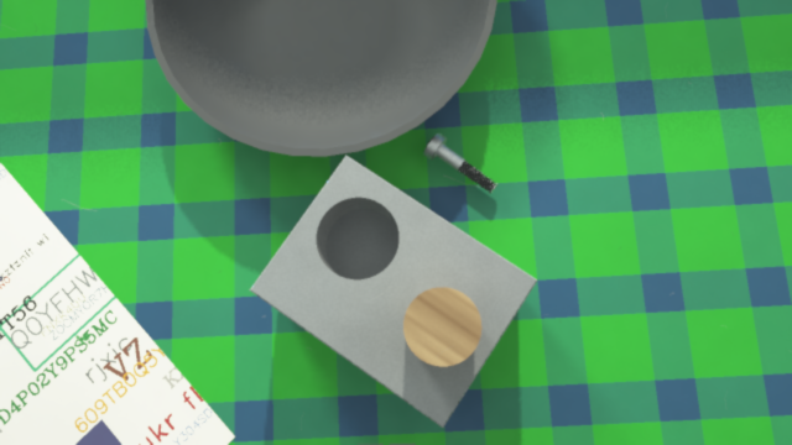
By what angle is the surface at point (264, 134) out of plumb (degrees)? 34 deg
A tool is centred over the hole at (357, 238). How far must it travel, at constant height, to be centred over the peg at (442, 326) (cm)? 4cm
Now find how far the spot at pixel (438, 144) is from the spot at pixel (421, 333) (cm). 10cm
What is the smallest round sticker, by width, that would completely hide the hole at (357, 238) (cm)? 3cm
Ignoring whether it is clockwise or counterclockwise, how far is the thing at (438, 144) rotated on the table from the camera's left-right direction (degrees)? 38 deg
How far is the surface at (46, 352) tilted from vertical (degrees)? 90 deg
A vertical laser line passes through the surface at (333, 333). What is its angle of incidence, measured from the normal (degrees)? 0 deg
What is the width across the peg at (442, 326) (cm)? 2cm
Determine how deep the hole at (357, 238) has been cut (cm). 2cm
